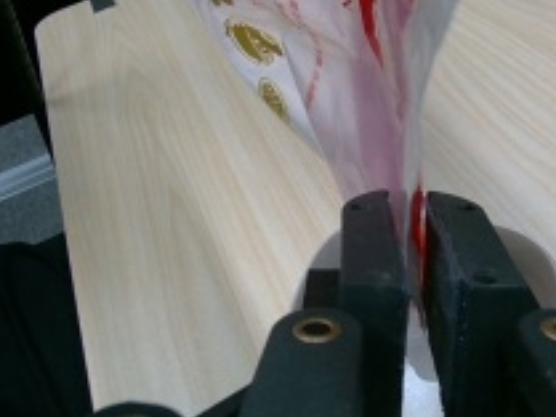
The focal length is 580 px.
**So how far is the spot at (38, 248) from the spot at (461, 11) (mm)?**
380 millimetres

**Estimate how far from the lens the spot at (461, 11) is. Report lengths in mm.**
408 millimetres

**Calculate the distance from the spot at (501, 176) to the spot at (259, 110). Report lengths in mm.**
170 millimetres

